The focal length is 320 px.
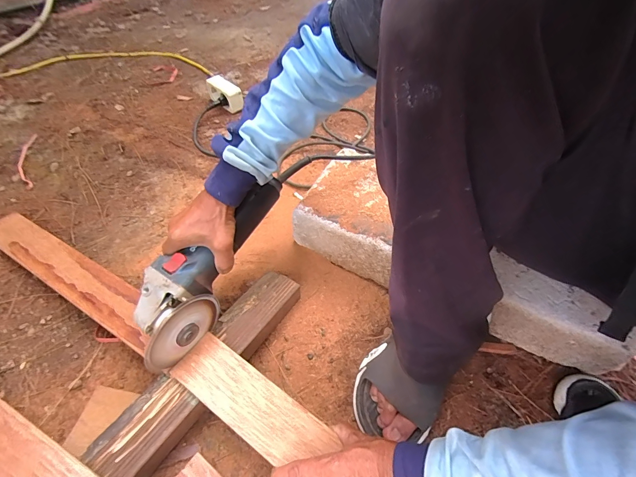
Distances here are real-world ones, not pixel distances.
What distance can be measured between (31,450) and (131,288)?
22.3cm

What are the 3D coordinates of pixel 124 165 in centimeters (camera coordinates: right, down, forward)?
(-43.3, -16.1, 73.1)

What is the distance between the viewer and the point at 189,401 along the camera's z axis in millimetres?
383

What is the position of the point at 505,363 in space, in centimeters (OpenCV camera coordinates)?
(28.4, 19.0, 47.8)

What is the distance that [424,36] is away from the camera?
0.147 meters

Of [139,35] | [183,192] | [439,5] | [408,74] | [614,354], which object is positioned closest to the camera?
[439,5]

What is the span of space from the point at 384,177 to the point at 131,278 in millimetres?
495

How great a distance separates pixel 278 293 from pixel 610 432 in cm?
37.8

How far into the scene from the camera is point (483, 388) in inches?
17.83

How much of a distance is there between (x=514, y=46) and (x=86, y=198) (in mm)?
772

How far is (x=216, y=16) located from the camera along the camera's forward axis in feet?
4.525

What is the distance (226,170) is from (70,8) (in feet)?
5.281

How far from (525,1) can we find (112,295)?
21.89 inches

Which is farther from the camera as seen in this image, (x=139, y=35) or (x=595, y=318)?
(x=139, y=35)

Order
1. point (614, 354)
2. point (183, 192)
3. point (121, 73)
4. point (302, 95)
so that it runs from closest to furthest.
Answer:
point (302, 95), point (614, 354), point (183, 192), point (121, 73)

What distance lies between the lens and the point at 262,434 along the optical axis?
0.361m

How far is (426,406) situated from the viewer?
0.393 meters

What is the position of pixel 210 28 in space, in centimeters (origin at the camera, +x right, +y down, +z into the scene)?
(-41.4, -80.8, 127.4)

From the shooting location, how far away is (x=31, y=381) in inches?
17.20

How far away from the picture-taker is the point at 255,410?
37.6cm

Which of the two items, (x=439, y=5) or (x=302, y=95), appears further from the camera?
(x=302, y=95)

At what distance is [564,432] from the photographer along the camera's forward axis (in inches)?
8.60

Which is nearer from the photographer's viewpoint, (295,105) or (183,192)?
(295,105)
